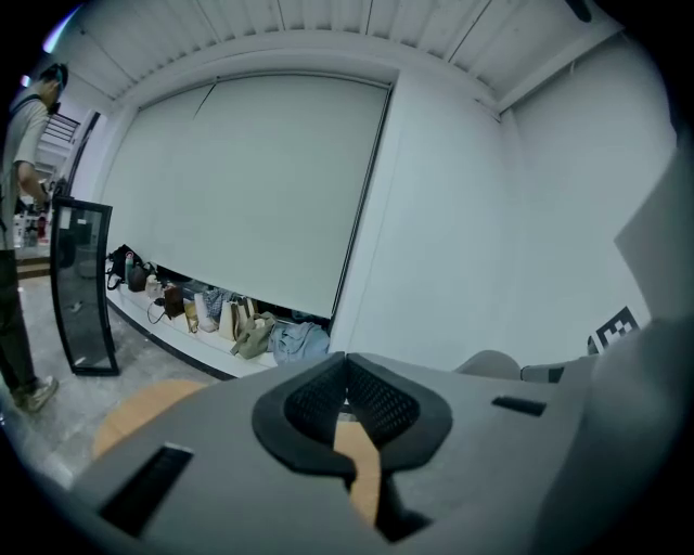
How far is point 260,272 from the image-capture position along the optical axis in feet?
3.370

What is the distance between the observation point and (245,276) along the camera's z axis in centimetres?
102.0

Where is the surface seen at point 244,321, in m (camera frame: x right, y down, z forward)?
(-0.661, 0.311, 0.936)

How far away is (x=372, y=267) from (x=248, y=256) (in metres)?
0.814

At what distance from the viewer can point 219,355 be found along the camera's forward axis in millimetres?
860

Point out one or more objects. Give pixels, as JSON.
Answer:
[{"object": "table", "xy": [142, 404]}, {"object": "person", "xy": [24, 139]}]

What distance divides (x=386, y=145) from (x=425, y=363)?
55.48 inches

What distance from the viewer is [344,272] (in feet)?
3.506

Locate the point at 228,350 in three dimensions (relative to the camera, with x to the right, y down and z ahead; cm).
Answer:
(-75.0, 48.9, 84.7)

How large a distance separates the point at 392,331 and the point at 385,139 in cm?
115.9

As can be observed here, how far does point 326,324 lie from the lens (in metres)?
1.196

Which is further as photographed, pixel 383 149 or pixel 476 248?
pixel 476 248

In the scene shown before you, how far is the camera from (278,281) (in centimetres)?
104.2

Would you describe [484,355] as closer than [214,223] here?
Yes

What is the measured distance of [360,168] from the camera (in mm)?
1022

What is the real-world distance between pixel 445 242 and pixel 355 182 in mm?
698

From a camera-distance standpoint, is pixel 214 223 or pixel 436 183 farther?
pixel 214 223

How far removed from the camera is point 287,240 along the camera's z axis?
1024mm
